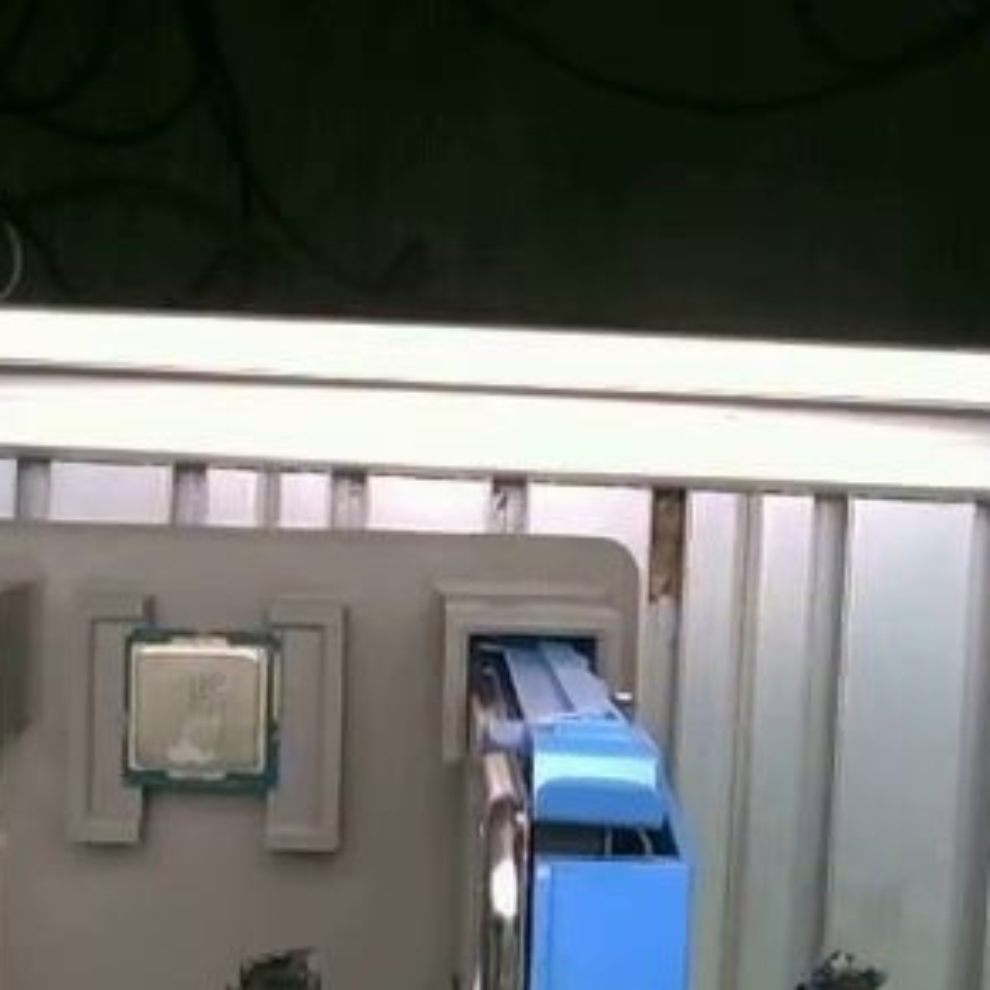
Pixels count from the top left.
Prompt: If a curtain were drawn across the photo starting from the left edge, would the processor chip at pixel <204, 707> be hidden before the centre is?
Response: yes

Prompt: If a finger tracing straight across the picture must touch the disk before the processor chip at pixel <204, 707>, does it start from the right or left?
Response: right

